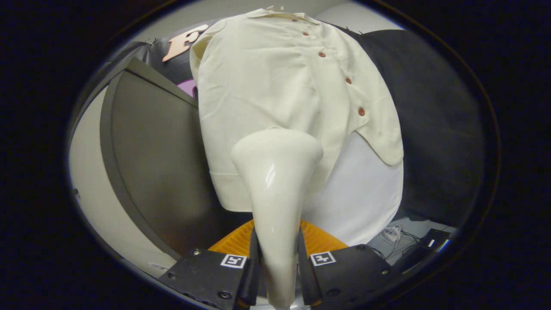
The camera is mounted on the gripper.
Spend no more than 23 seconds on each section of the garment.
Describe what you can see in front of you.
A cream garment with brown buttons is spread over a smooth white form. In front of it, my gripper holds a glossy white object with a flared end. A dark panel stands to the left, and dark material fills the right side.
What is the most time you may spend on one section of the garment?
You may spend at most 23 seconds on each section.
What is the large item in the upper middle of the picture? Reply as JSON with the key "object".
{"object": "cream shirt"}
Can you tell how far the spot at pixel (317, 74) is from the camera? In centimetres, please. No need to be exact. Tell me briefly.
In this image, the depth of the spot at pixel (317, 74) is roughly 20 cm.
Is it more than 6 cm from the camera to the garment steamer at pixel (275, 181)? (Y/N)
Y.
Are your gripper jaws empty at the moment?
No, they are holding something.
